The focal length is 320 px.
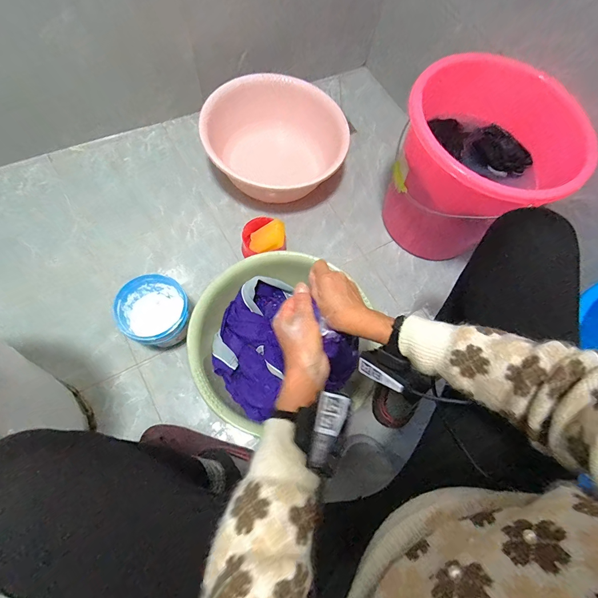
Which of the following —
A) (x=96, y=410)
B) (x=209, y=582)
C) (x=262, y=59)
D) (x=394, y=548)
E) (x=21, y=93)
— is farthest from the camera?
(x=262, y=59)

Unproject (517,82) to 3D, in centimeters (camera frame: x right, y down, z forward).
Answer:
(46.6, -45.9, 68.6)

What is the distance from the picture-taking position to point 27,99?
2.389 feet

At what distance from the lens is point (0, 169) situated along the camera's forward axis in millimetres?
806

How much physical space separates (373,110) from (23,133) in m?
0.927

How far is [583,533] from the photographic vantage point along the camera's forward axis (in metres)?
0.180

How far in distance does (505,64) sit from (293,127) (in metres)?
0.486

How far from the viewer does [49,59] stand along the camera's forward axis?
70.4 cm

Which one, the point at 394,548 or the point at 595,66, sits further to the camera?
the point at 595,66

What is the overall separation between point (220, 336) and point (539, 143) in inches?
31.31

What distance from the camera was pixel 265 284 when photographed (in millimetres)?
707

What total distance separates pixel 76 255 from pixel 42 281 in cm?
8.8

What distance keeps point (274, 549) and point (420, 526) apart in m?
0.138

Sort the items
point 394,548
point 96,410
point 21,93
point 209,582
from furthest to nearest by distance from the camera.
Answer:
point 21,93
point 96,410
point 394,548
point 209,582

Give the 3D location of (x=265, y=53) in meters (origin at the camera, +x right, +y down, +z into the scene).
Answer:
(-0.090, -0.668, 0.899)

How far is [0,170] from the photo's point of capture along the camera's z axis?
0.805 m

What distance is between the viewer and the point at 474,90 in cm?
75.1

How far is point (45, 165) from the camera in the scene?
0.828 metres

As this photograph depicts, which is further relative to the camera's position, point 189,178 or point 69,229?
point 189,178

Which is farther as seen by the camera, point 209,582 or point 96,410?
point 96,410

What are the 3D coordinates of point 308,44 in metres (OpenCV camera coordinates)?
(0.030, -0.721, 0.933)

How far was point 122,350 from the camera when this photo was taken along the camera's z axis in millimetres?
705

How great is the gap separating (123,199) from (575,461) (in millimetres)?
965
